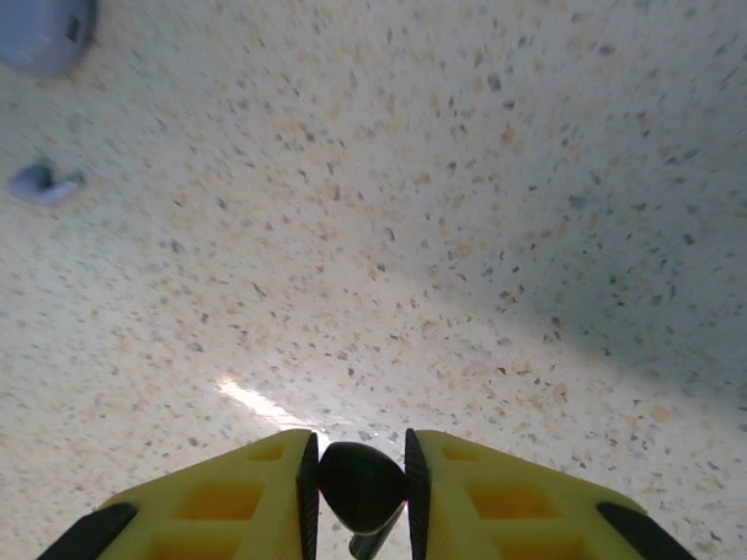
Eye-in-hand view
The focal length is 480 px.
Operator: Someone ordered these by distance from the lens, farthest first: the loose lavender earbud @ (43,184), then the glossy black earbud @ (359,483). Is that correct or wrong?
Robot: correct
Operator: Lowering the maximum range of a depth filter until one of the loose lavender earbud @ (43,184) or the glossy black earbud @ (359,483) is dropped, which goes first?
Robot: the loose lavender earbud
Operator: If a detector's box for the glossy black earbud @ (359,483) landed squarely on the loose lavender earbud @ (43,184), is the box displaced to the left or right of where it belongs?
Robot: left
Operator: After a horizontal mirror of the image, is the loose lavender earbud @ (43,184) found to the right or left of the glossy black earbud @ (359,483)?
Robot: right
